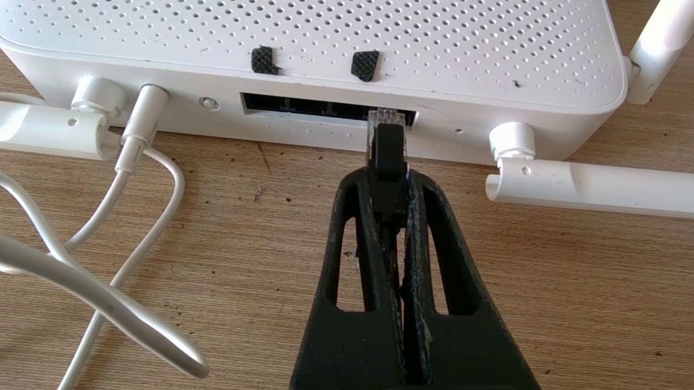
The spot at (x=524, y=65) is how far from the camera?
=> Maybe 13.4 cm.
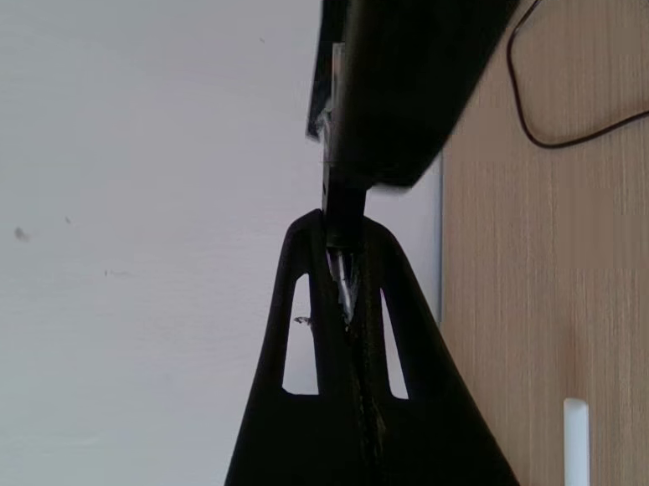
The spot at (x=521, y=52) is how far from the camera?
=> Maybe 45.6 cm.
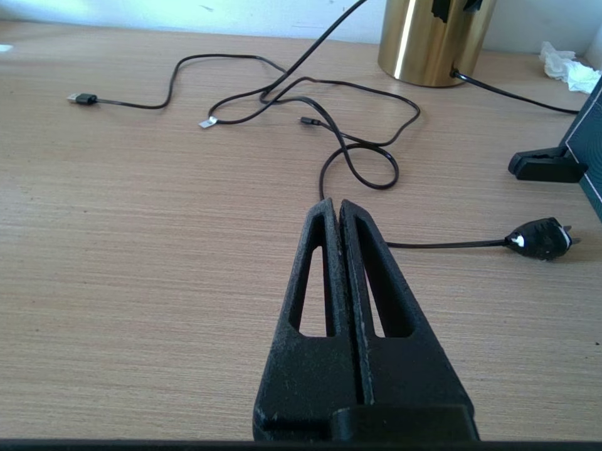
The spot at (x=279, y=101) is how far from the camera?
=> Maybe 45.1 cm.
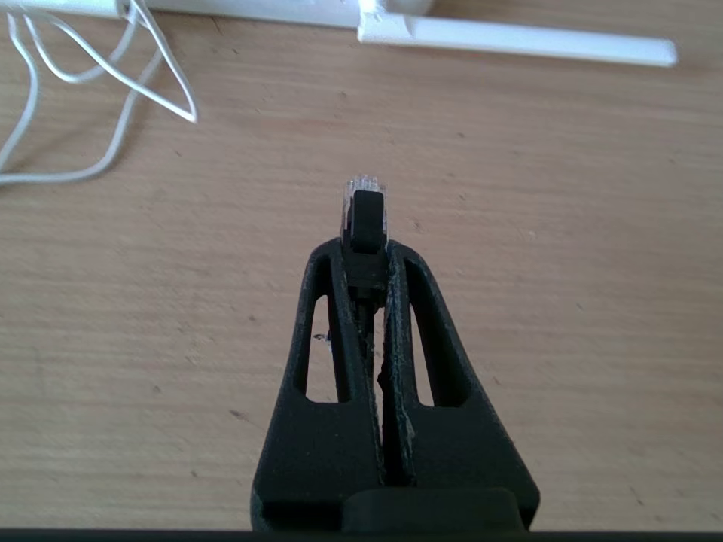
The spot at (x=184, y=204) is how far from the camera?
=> Maybe 22.9 cm.
